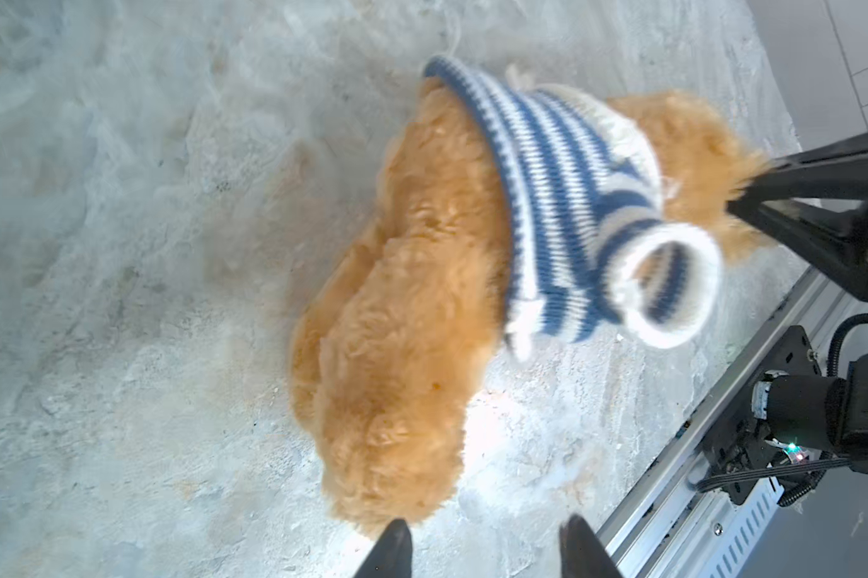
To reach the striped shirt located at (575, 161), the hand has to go right.
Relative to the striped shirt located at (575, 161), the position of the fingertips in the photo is lower.
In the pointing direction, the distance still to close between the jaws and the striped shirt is 10.2 cm.
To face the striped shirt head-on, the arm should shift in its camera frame up.
